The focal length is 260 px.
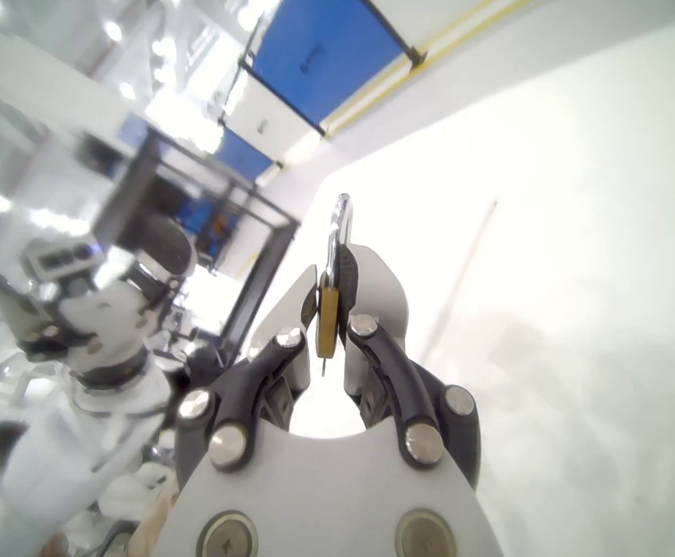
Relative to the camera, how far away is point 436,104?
57.68 inches

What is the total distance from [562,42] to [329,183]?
1.25 metres

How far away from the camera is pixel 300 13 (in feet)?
6.15

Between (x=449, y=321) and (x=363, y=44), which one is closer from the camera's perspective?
(x=449, y=321)

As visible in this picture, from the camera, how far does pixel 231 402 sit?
0.07 meters

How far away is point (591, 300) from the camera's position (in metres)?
0.15

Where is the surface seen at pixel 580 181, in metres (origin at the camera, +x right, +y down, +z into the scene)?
(0.176, -0.069, 0.176)

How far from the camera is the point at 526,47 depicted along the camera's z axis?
106.1cm

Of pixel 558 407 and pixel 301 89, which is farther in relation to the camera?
pixel 301 89

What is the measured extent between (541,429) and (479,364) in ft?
0.17

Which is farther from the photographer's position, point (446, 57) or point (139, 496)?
point (446, 57)

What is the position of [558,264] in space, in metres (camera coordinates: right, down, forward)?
(0.150, -0.010, 0.172)

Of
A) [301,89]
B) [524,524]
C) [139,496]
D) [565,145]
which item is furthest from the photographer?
[301,89]

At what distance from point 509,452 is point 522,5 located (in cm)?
199.2

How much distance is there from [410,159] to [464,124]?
0.261 feet

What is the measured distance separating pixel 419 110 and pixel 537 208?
5.832 ft

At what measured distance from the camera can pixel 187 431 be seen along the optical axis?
2.52 inches

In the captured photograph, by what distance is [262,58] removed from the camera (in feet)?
7.71

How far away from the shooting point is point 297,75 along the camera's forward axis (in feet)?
7.99

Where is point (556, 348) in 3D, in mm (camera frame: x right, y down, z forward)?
(134, 43, 156)

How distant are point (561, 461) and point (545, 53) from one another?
5.023ft

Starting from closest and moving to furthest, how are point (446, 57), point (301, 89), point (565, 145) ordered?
point (565, 145), point (446, 57), point (301, 89)

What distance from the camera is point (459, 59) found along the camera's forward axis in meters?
1.44
